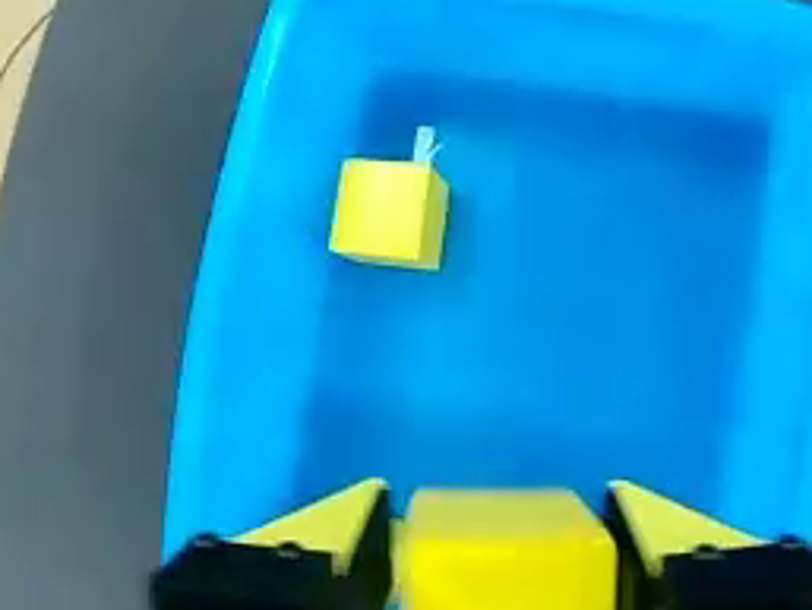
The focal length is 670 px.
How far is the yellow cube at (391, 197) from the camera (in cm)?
20.4
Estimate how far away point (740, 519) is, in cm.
18.3
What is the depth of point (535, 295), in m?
0.226
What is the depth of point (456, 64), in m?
0.230
